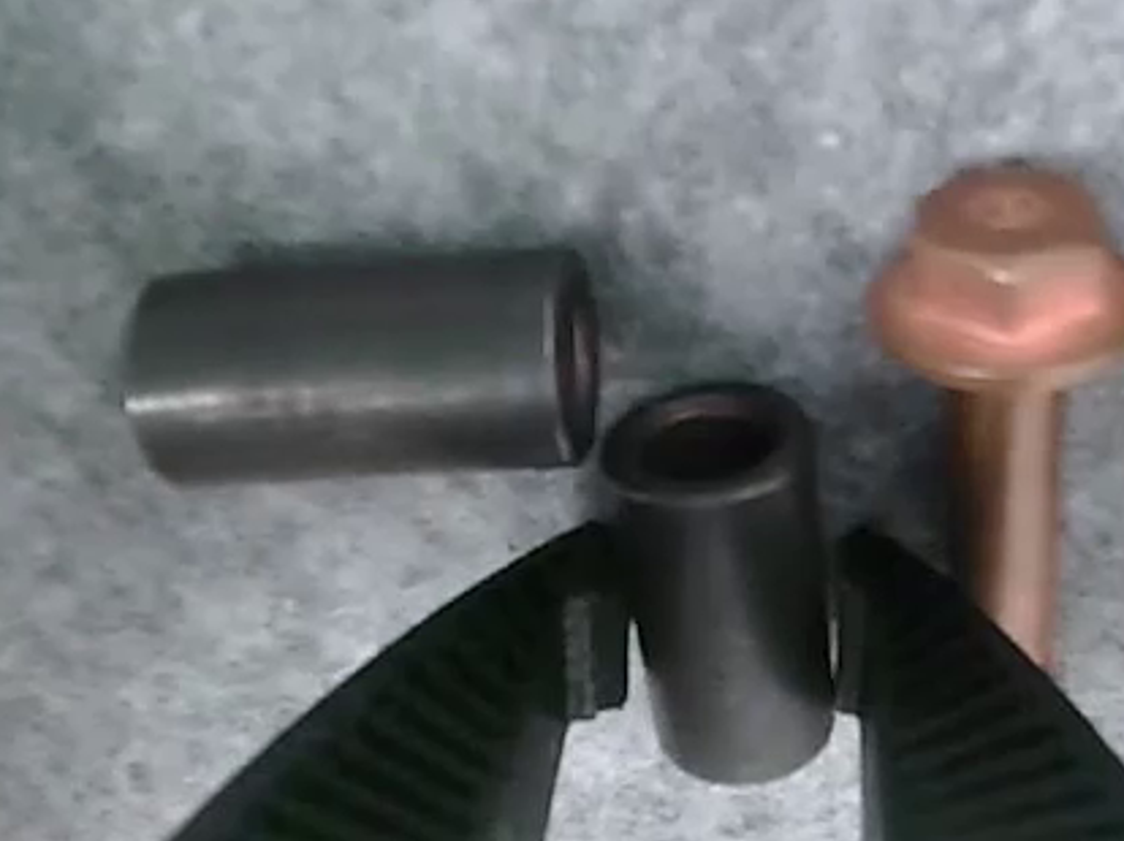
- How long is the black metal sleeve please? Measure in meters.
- 0.035 m, roughly.
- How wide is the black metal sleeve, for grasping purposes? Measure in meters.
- My estimate is 0.017 m.
